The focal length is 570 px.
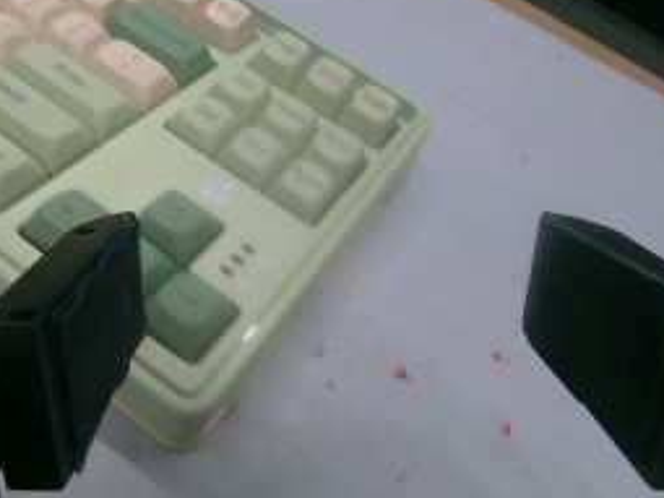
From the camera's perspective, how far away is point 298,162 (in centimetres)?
17.5

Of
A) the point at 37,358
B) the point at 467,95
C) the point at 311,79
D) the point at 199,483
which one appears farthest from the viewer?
the point at 467,95

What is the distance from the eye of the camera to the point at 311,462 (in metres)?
0.15

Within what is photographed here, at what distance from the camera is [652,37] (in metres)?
1.46

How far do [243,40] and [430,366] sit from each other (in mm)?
134

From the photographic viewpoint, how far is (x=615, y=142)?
1.095ft

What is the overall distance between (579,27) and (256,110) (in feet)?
5.21

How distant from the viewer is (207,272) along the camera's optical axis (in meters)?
0.15

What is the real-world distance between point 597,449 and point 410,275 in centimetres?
8.3

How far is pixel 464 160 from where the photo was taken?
26.9 cm

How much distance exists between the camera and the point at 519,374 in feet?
0.66

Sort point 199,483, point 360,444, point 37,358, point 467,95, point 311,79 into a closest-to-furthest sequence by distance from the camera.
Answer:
point 37,358, point 199,483, point 360,444, point 311,79, point 467,95

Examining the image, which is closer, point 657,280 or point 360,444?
point 657,280

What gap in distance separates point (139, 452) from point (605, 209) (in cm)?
24.4

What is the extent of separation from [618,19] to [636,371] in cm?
166.1

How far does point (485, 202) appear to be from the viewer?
0.838 ft

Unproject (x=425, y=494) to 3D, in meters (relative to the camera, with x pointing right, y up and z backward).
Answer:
(0.026, -0.068, -0.161)

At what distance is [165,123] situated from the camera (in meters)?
0.18

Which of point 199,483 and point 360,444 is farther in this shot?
point 360,444

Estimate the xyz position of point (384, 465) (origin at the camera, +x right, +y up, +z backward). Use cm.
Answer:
(1.4, -6.1, -16.2)

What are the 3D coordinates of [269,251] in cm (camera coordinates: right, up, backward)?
(-1.8, -0.1, -16.0)

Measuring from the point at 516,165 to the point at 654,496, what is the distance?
0.15 metres
